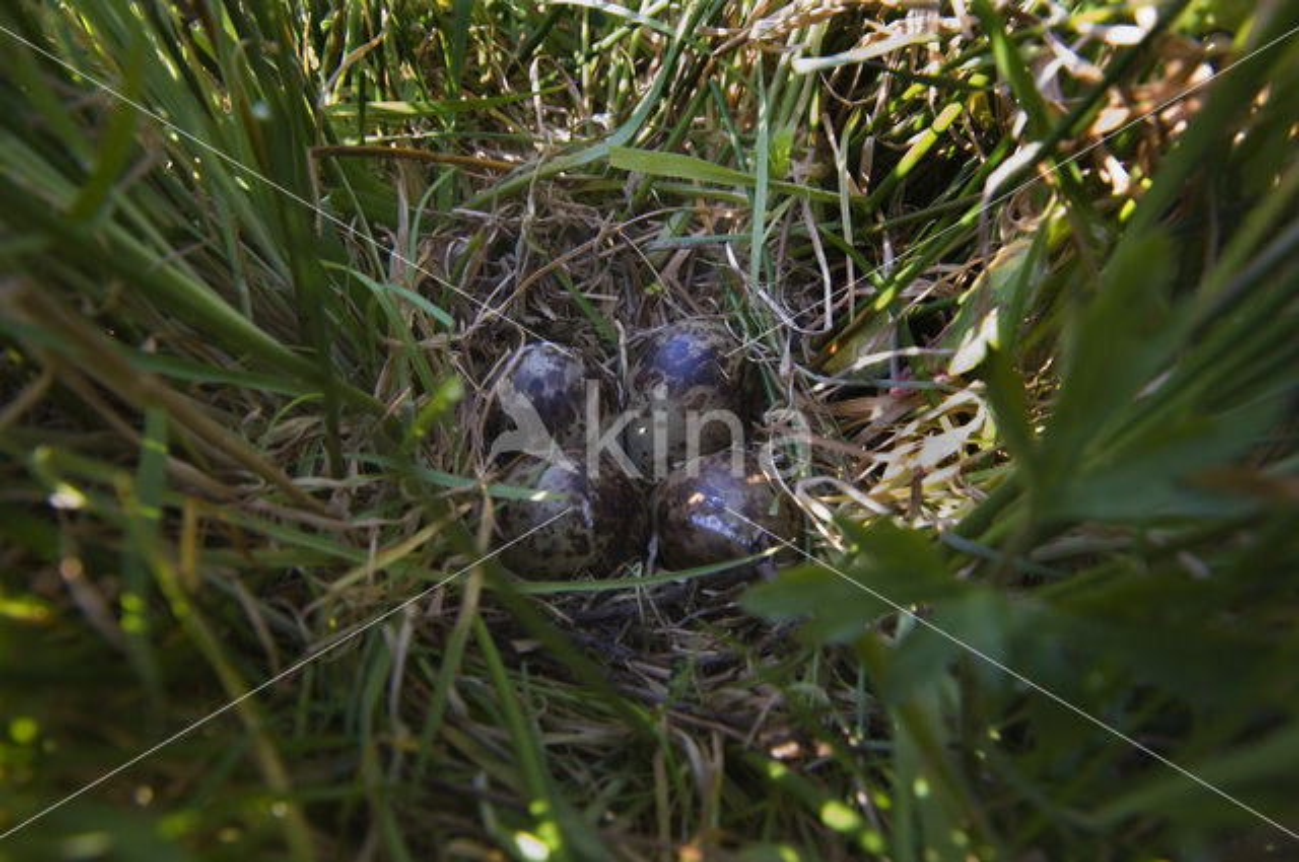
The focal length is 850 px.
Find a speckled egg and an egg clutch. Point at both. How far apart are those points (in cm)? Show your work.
Speckled egg: pixel (685, 396), depth ≈ 21.6 cm
Egg clutch: pixel (632, 459), depth ≈ 22.4 cm
Offset in the image plane ≈ 2.1 cm
Depth offset = 22.4 - 21.6 = 0.8 cm
Total distance = sqrt(offset in the image plane^2 + depth offset^2) = sqrt(2.1^2 + 0.8^2) = 2.2 cm
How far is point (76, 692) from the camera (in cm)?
10.7
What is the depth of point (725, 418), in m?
0.22
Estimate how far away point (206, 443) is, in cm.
13.4
